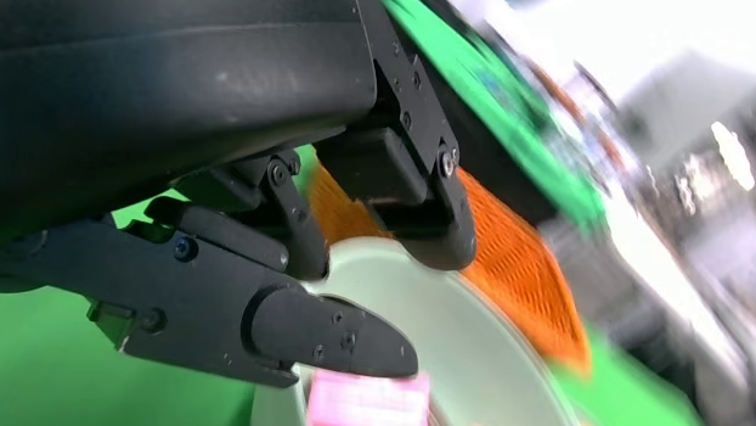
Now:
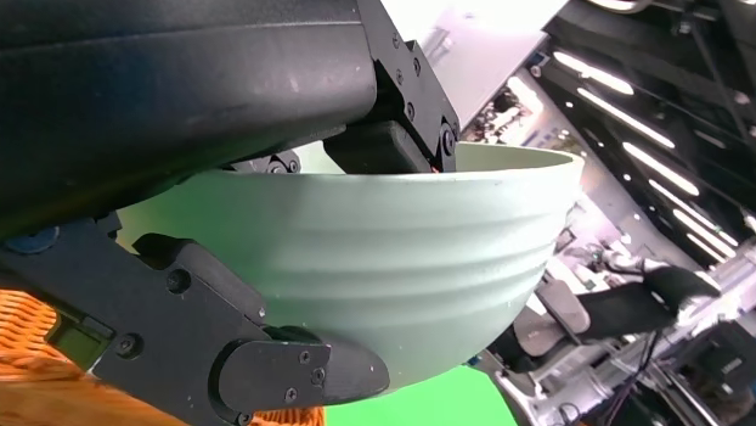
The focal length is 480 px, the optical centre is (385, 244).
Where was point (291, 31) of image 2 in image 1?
moved
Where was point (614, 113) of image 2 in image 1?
out of view
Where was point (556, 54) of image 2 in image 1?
out of view
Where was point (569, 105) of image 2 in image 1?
out of view
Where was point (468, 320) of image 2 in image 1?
out of view
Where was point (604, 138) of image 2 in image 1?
out of view
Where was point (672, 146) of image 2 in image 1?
out of view
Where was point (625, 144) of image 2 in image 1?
out of view
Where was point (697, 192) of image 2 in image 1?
out of view
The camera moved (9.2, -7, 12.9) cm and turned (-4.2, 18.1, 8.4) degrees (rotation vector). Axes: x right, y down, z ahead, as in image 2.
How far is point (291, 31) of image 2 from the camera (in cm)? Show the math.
Same point in image 1: it moved, so can't triangulate
Depth ≈ 8.8 cm
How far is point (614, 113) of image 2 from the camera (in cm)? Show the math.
Same point in image 1: out of view, so can't triangulate
Depth ≈ 538.6 cm
